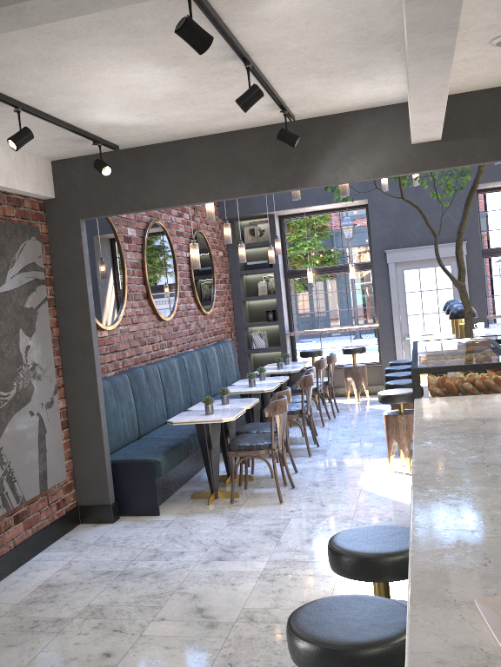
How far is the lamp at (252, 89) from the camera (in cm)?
408.9
